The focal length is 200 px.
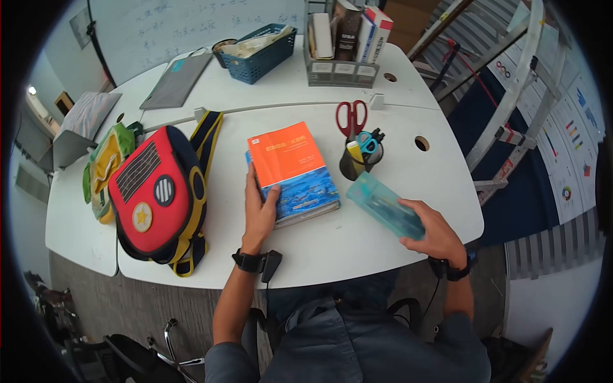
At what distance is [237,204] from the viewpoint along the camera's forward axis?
0.459 metres

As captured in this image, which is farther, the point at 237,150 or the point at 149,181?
the point at 237,150

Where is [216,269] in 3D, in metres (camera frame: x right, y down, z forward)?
(-0.231, 0.201, 0.411)

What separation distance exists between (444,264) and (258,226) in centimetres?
38.3

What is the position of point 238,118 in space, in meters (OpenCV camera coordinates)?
(-0.221, -0.209, 0.540)

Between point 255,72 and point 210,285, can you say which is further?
point 255,72

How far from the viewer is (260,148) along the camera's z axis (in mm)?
433

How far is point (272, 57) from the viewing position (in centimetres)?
56.9

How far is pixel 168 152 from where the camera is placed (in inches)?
12.50

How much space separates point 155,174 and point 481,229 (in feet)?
2.950

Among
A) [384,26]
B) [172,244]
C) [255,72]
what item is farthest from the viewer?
[255,72]

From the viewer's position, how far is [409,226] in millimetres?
367

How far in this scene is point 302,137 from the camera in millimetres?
448

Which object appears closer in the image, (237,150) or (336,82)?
(237,150)

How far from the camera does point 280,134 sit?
447 mm

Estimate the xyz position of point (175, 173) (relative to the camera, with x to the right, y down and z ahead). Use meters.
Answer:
(-0.261, -0.027, 0.313)

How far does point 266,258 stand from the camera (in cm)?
36.6

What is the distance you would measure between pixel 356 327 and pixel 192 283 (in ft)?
1.323

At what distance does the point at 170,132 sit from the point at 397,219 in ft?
1.758

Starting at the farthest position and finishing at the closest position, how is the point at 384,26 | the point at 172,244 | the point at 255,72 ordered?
the point at 255,72
the point at 384,26
the point at 172,244

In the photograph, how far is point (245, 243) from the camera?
0.359 metres

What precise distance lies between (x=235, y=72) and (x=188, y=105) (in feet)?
0.647

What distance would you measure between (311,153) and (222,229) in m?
0.278
